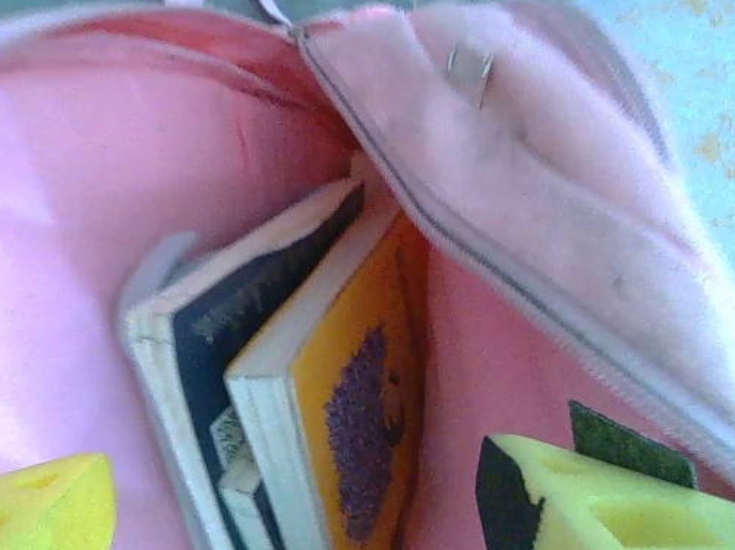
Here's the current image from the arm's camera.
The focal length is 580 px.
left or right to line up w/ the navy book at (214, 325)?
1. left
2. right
1

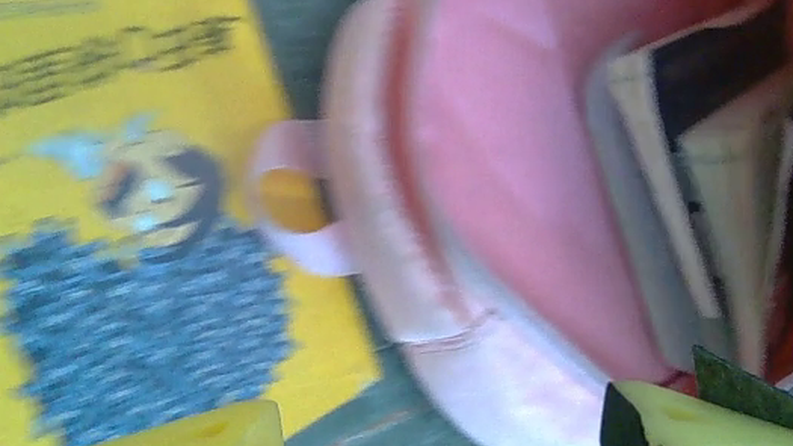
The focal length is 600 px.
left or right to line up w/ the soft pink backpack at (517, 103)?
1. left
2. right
2

